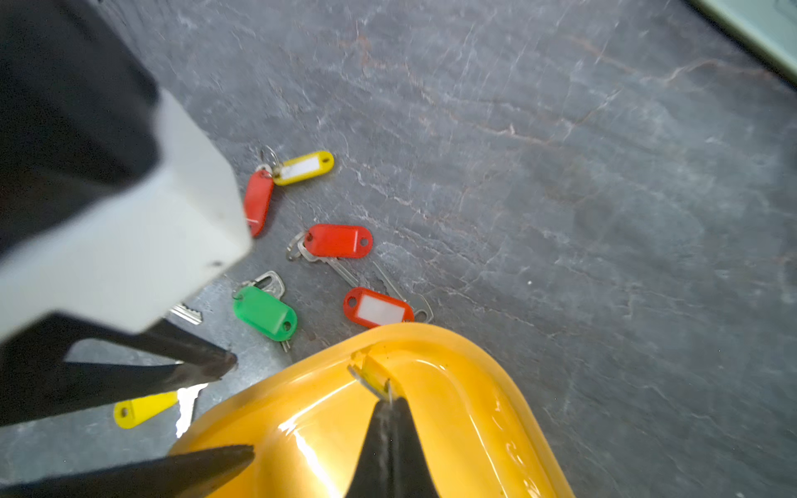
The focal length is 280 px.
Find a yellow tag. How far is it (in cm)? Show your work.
Pixel: (308, 167)
Endpoints: (274, 176), (333, 158)
Size in the image = sqrt((333 - 274)**2 + (176 - 158)**2) = 62 px
Actual size ~ 4.7 cm
Distance = focal length * actual size / size in the image = 280 * 4.7 / 62 = 21.2 cm
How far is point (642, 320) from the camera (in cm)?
16.8
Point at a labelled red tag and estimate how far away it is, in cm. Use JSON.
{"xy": [261, 182], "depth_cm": 21.1}
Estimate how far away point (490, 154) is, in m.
0.206
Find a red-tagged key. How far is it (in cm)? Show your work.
Pixel: (330, 241)
Endpoints: (304, 239), (372, 242)
Size in the image = sqrt((372 - 304)**2 + (242 - 239)**2) = 68 px
Actual size ~ 5.0 cm
Distance = focal length * actual size / size in the image = 280 * 5.0 / 68 = 20.6 cm
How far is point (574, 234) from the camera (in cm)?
18.5
